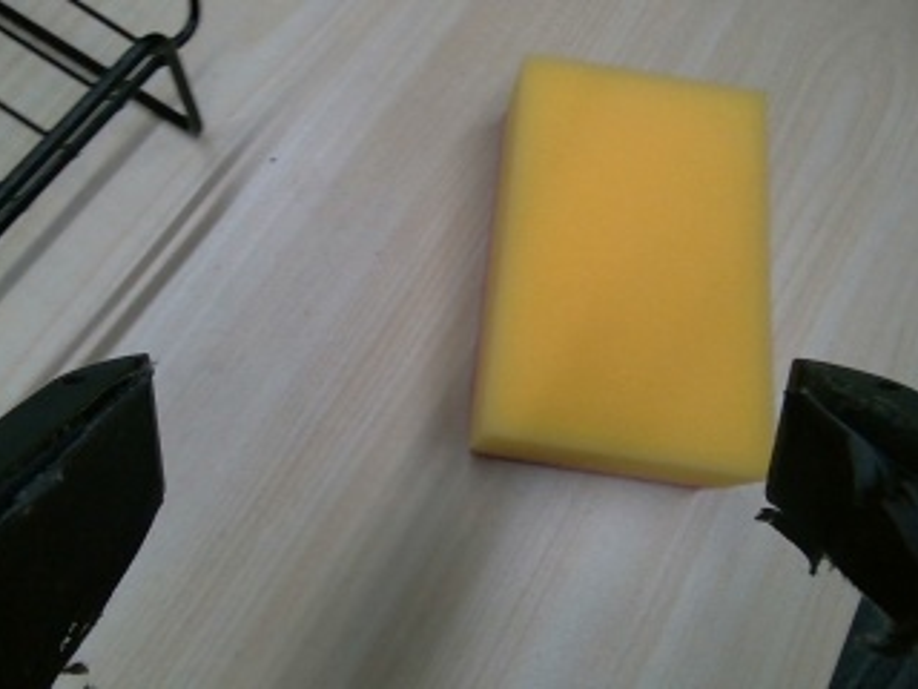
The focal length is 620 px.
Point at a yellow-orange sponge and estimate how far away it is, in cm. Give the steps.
Location: (623, 345)
Edges: (492, 257), (766, 286)
Size in pixels = √((766 - 492)² + (286 - 257)²) = 276 px
Actual size ≈ 7.0 cm
Distance from the camera = focal length · actual size / size in pixels = 620 · 7.0 / 276 = 15.7 cm
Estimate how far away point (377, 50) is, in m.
0.211
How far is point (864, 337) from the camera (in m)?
0.190
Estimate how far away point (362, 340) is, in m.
0.180
